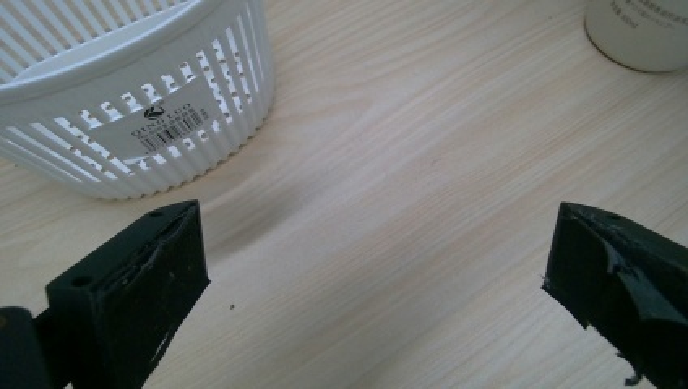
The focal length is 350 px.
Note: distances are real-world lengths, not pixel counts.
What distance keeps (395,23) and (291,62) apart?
0.08 metres

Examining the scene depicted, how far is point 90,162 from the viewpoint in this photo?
163 millimetres

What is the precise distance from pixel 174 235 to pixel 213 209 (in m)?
0.13

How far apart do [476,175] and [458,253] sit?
0.05 meters

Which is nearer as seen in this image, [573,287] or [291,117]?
[573,287]

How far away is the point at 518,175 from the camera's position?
0.21 metres

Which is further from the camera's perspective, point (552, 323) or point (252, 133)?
point (252, 133)

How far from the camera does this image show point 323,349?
17.3 cm

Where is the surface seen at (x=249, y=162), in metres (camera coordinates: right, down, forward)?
(-0.057, -0.019, 0.213)

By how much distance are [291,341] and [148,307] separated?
0.391ft

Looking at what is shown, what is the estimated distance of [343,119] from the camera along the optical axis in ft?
0.74

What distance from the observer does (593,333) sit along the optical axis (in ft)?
0.58

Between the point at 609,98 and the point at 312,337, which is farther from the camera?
the point at 609,98

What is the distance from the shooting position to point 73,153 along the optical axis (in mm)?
150

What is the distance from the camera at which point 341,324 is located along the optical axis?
0.18 metres

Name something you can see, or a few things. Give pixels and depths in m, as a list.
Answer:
- basket (129, 104): 0.141 m

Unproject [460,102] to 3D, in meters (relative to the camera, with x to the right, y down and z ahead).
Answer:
(0.076, -0.061, 0.232)

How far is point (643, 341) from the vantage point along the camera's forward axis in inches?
2.54
